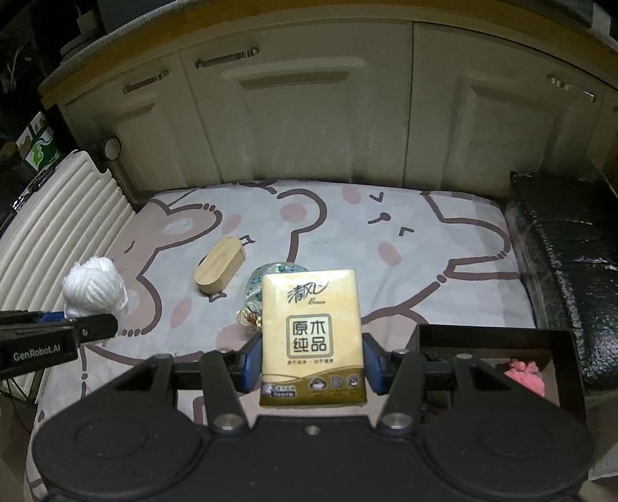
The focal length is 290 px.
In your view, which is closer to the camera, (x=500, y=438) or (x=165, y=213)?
(x=500, y=438)

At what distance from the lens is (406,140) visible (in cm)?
41.0

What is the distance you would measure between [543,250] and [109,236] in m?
0.755

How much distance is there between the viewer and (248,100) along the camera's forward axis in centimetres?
39.3

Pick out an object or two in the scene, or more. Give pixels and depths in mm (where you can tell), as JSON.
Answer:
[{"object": "yarn", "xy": [95, 289], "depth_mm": 156}, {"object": "blue floral pouch", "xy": [257, 286]}, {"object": "black padded block", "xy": [567, 247]}, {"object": "black open box", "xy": [498, 335], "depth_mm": 247}, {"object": "wooden oval box", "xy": [219, 266], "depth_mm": 378}, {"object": "yellow tissue pack", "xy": [313, 335], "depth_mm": 126}]

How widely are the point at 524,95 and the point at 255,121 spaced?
1.425 feet

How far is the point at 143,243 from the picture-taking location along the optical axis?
46.9 centimetres

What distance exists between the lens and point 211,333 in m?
0.336

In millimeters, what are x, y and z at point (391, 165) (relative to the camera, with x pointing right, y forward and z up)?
(130, 453, 173)

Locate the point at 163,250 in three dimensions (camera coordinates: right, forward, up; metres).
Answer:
(-0.260, 0.447, 0.029)

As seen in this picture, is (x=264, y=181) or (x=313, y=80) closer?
(x=313, y=80)

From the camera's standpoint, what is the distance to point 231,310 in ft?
1.167

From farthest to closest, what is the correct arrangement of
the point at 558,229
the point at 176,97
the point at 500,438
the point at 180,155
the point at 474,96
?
the point at 180,155, the point at 176,97, the point at 474,96, the point at 558,229, the point at 500,438

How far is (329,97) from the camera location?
374mm

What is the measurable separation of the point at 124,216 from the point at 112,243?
0.066m

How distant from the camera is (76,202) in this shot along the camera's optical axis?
0.387 m

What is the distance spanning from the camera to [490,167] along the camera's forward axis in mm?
403

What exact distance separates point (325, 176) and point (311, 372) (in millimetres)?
433
